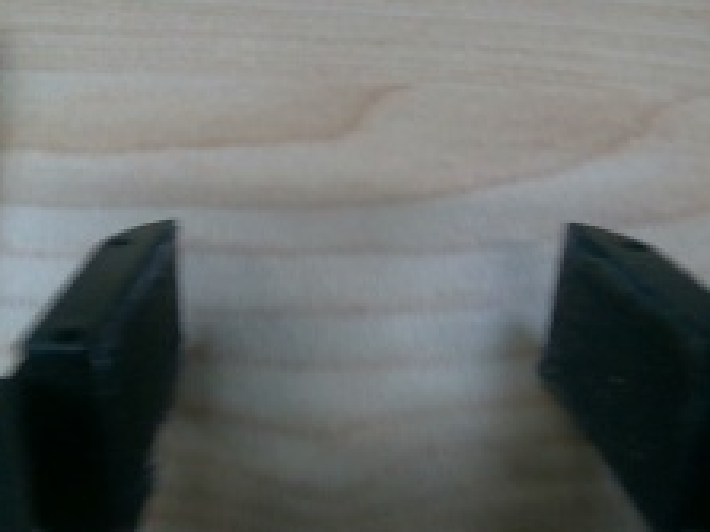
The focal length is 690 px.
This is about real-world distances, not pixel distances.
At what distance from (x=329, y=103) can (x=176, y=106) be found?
0.095 feet

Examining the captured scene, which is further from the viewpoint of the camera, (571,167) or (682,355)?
(571,167)

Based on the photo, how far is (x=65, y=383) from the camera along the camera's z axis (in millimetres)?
64

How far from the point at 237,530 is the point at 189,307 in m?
0.035

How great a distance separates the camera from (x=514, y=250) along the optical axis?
11.9cm

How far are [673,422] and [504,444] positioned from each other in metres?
0.037

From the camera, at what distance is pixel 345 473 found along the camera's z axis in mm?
101

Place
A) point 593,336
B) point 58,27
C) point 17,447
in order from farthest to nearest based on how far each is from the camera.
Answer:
1. point 58,27
2. point 593,336
3. point 17,447

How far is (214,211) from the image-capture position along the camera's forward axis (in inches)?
4.67

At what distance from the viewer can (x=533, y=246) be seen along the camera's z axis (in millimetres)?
120

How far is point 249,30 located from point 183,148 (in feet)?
0.103

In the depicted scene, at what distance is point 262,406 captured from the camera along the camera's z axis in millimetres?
105

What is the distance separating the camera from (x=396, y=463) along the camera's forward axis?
0.336ft

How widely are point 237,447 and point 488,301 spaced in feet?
0.151

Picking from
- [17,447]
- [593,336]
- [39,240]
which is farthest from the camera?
[39,240]

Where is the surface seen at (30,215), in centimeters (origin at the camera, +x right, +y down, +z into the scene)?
(-5.7, -0.9, 11.6)

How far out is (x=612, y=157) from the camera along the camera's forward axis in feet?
0.424

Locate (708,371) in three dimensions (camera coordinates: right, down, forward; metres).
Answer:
(0.033, 0.010, 0.067)

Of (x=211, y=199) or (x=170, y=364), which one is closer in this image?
(x=170, y=364)

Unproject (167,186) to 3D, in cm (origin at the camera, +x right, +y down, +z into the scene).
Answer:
(-3.3, -1.4, 12.0)

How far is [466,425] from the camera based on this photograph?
0.106 m

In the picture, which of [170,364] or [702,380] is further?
[170,364]

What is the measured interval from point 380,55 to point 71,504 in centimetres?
10.1
